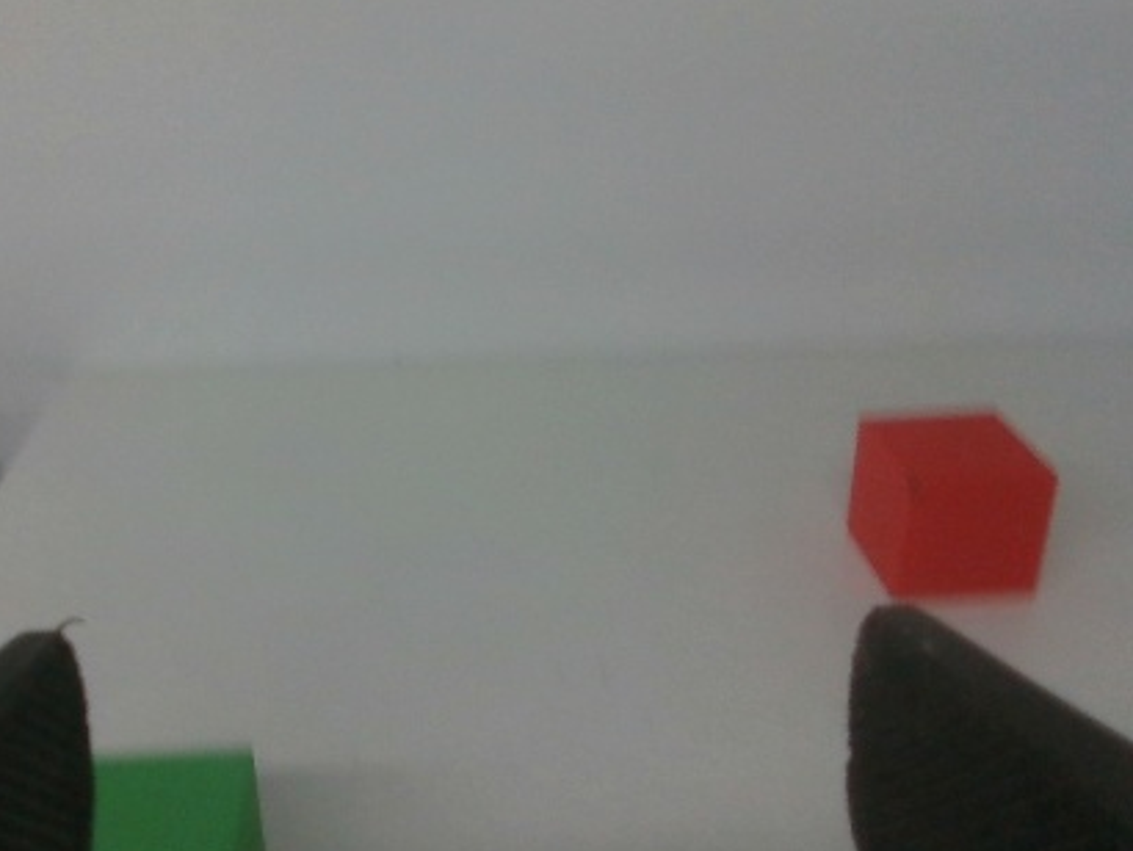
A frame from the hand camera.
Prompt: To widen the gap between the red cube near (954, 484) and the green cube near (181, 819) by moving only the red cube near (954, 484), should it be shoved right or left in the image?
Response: Right.

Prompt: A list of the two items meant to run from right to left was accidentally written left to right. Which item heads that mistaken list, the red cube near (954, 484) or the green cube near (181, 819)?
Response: The green cube.

